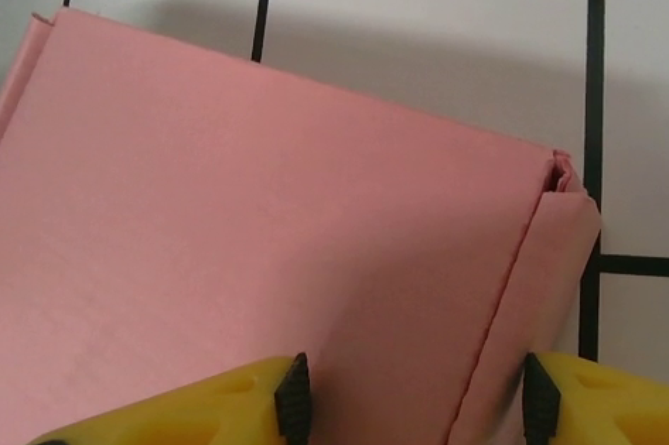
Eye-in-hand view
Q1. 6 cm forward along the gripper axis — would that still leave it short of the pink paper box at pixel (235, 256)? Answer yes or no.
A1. No.

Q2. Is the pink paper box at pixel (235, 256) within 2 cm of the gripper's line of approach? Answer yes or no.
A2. No.

